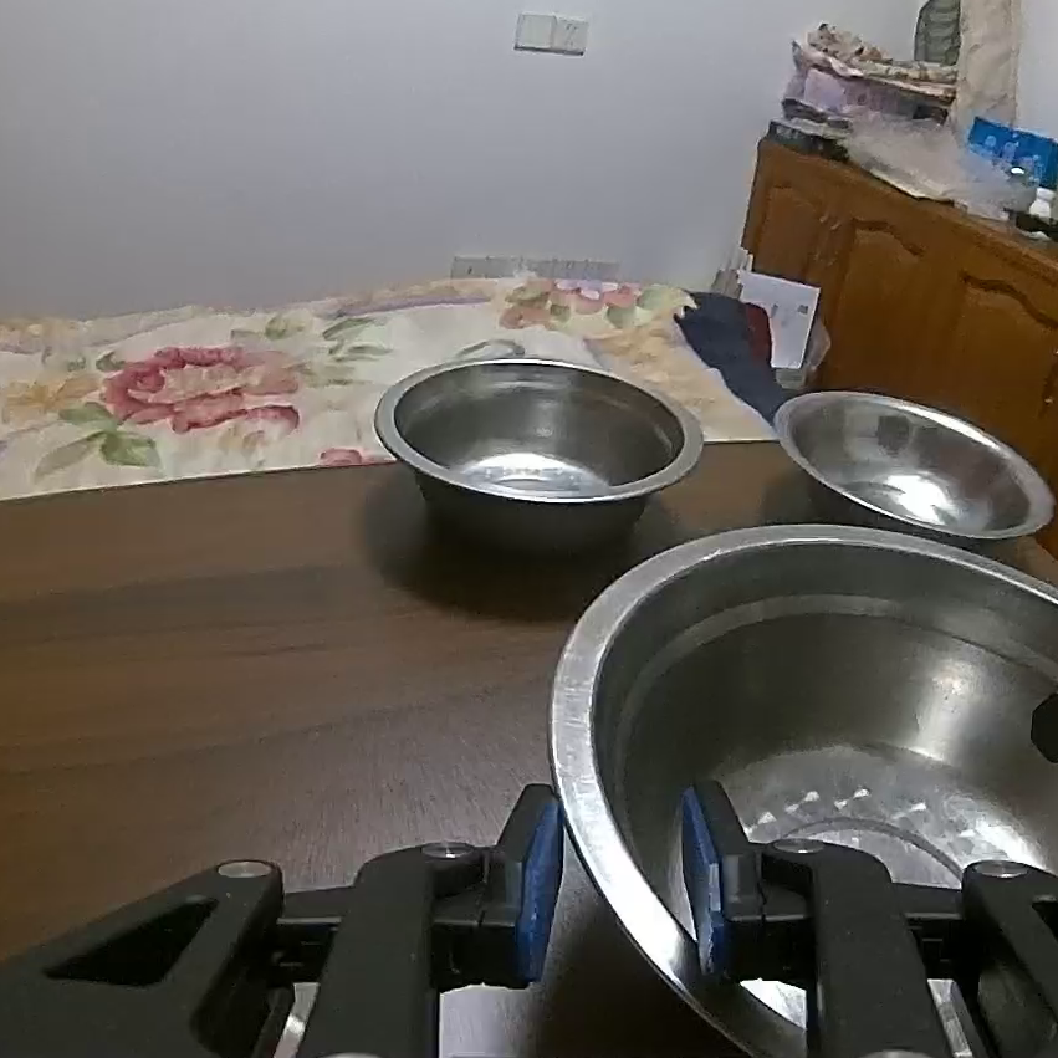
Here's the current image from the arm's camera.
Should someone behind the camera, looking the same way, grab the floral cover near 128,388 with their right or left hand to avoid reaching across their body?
left
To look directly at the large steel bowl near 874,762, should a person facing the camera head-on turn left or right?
left
